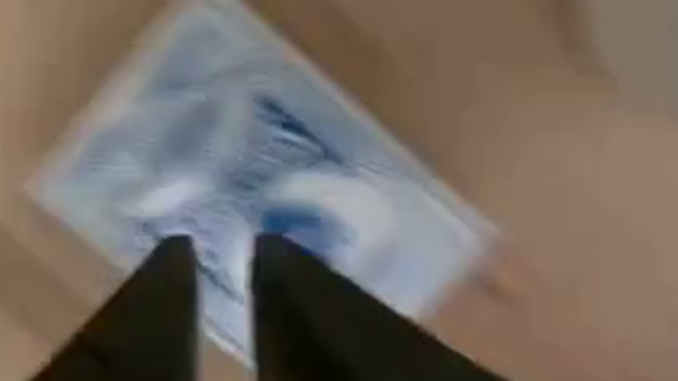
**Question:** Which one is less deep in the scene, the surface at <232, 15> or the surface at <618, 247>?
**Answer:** The surface at <232, 15>.

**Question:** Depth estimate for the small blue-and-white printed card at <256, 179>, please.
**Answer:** 8.1 inches.

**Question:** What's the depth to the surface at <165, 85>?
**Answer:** 7.7 inches.

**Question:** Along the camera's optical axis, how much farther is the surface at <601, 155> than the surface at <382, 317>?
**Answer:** 5.4 inches.

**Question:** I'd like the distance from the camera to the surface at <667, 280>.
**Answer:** 9.2 inches.

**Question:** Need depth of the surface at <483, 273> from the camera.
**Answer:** 8.8 inches.

